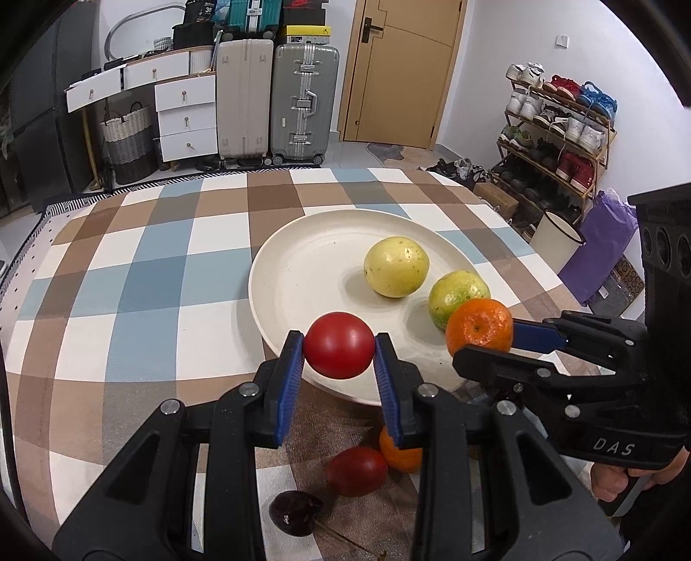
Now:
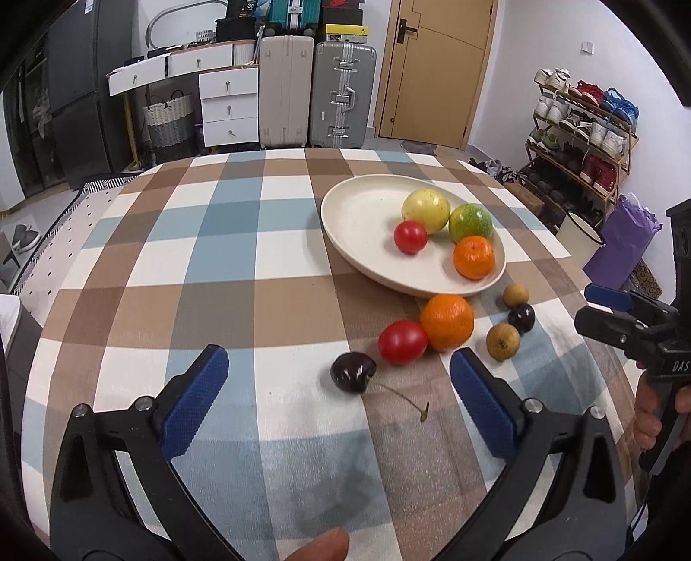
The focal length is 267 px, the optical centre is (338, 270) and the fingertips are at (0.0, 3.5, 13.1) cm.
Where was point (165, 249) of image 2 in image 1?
[86, 330]
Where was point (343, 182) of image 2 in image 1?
[286, 226]
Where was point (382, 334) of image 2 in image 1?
[331, 464]
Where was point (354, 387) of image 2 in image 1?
[299, 533]
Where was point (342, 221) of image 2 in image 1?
[282, 282]
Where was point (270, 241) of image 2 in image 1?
[193, 319]
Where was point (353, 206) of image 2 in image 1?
[297, 258]
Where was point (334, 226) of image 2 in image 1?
[269, 294]
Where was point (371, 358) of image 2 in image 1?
[318, 498]
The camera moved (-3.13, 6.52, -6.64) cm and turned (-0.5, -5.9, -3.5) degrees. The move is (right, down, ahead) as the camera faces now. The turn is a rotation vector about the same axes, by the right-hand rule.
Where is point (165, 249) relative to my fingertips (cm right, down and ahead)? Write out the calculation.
In image 1: (86, 330)
Lens distortion: too large to triangulate
Depth ≈ 25.5 cm
Right of the camera ≈ -19.5 cm
Down from the camera ≈ -2.4 cm
Offset = (right, down, depth) - fingertips = (-19.5, -2.4, 25.5) - (0.0, 3.5, 13.1) = (-19.5, -5.9, 12.4) cm
Between the fingers? no
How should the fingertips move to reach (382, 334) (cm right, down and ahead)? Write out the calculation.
In image 1: (331, 464)
Lens distortion: too large to triangulate
Depth ≈ 18.9 cm
Right of the camera ≈ 3.3 cm
Down from the camera ≈ 4.7 cm
Offset = (right, down, depth) - fingertips = (3.3, 4.7, 18.9) - (0.0, 3.5, 13.1) = (3.3, 1.2, 5.8) cm
Between the fingers? no
